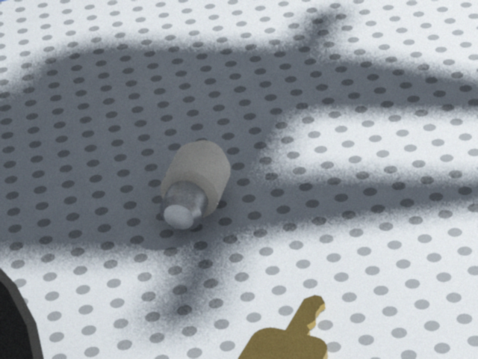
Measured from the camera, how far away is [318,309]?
0.46m

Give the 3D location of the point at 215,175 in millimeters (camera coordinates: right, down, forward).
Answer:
(-9, -2, 507)

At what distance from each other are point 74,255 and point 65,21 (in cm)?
18.5

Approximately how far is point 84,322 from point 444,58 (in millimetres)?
210

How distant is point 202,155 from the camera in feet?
1.68

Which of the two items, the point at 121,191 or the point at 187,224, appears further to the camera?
the point at 121,191

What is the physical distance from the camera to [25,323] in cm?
40.9

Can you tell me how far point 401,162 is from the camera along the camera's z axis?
530 millimetres

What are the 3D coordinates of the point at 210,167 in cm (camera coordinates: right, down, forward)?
(-1.1, -0.4, 50.8)

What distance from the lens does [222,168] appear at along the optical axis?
20.20 inches

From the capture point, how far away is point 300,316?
459mm

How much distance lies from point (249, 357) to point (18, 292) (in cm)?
8.0

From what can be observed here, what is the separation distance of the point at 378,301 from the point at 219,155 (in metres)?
0.09

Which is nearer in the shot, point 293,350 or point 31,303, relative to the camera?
point 293,350

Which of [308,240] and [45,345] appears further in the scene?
[308,240]

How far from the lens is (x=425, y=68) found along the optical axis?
58.4cm

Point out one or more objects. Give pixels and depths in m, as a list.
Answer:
- plug [193,184]: 0.502 m

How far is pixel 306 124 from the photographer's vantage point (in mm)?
559
